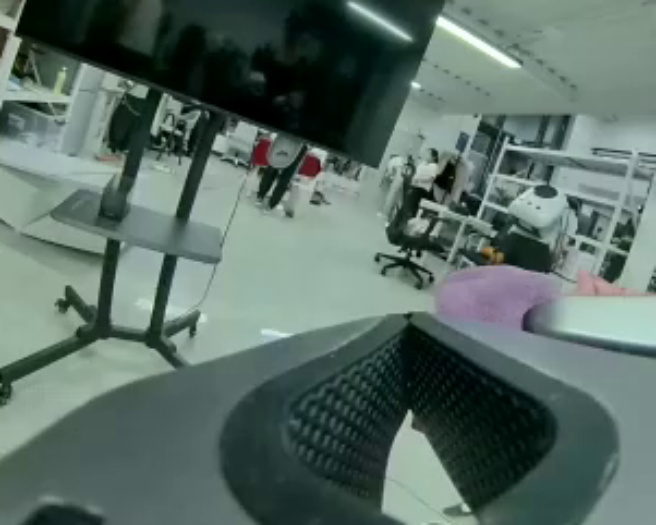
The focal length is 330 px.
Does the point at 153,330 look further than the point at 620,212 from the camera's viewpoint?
No

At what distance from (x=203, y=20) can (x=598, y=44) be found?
3415 mm

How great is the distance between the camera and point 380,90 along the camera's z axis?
0.951 metres

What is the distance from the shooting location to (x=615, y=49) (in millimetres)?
1867

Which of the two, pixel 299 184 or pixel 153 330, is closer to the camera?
pixel 153 330

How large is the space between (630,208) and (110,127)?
18.922 ft

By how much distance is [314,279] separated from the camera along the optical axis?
2.680 meters

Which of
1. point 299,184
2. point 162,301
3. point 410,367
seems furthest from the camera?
point 299,184

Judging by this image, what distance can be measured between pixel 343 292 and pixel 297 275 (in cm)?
37.7

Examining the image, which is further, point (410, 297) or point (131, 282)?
point (410, 297)

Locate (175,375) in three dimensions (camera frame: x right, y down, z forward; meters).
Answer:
(-0.038, 0.030, 0.085)

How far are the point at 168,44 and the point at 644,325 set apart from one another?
1.086 metres

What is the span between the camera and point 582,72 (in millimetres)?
2539

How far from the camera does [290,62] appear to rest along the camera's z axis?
85.8cm

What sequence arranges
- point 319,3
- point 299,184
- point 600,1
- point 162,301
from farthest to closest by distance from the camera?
point 299,184
point 600,1
point 162,301
point 319,3

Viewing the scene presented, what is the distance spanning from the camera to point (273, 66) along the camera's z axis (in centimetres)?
85.5

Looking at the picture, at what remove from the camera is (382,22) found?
2.744 feet

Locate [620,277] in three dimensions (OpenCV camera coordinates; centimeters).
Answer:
(290.1, 36.5, 263.6)

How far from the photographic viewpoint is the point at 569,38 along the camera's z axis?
2096 mm

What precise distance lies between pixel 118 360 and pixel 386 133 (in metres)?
1.319

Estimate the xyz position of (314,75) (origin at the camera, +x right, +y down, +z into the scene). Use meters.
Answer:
(-0.058, -0.557, 0.891)

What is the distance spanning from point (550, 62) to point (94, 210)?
4202 millimetres

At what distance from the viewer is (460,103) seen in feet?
14.344
